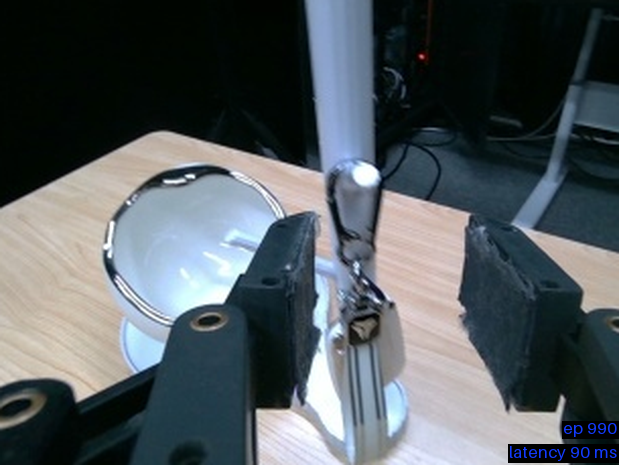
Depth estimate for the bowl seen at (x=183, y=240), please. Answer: 36.6cm
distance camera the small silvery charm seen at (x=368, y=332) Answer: 18.6cm
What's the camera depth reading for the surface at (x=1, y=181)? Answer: 110.5cm
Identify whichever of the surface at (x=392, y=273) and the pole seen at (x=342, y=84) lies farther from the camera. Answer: The surface at (x=392, y=273)
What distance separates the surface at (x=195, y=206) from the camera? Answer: 35.3cm
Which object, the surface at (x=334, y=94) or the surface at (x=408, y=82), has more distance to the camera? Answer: The surface at (x=408, y=82)
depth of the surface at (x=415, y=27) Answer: 174.3cm
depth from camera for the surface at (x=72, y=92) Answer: 117.9cm
